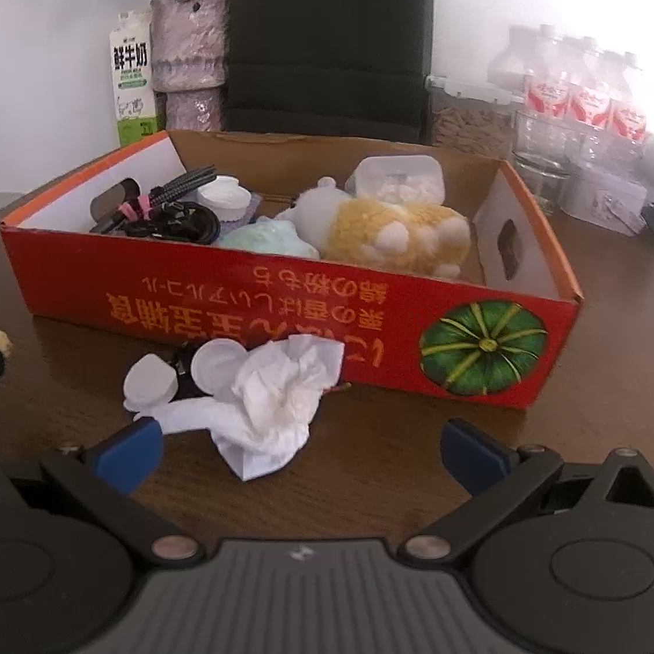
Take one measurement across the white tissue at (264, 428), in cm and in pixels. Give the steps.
Real size ≈ 4.4 cm
Opposite edges: (236, 375), (284, 465)
Size in the image = √((284 − 236)² + (465 − 375)²) = 102 px
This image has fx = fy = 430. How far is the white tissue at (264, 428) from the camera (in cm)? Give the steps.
Distance = focal length × real size ÷ size in the image = 430 × 4.4 ÷ 102 = 18.5 cm
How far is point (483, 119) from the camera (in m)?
0.433
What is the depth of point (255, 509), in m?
0.164
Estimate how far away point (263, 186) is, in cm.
40.7
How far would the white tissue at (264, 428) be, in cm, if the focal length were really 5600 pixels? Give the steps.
Distance = focal length × real size ÷ size in the image = 5600 × 4.4 ÷ 102 = 241.6 cm
